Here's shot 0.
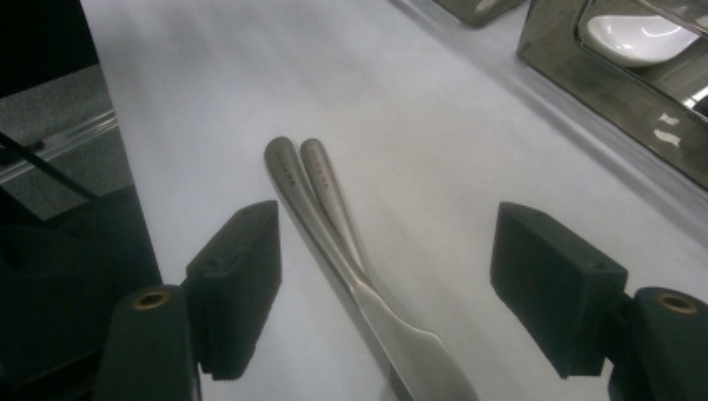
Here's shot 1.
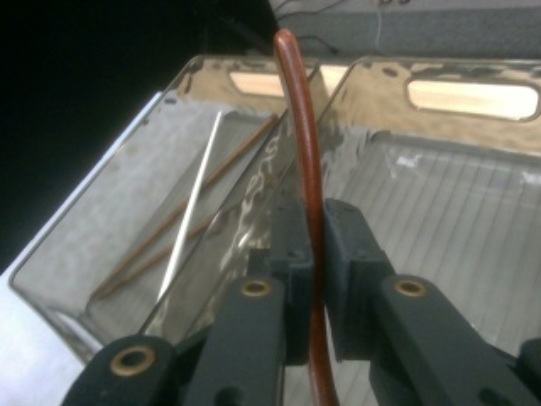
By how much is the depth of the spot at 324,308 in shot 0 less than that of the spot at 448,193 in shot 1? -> 9.4 centimetres.
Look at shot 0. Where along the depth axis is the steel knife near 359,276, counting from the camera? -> 17.2 centimetres.
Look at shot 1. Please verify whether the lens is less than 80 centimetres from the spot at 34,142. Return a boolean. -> True
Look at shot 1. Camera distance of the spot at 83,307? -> 34.0 centimetres.
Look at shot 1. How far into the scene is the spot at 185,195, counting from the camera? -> 37.5 centimetres.
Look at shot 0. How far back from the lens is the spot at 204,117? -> 23.5 centimetres.
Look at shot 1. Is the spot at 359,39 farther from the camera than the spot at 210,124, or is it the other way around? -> The spot at 359,39.
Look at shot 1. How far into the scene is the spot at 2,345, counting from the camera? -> 36.2 centimetres.
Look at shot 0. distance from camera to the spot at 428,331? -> 15.7 centimetres.
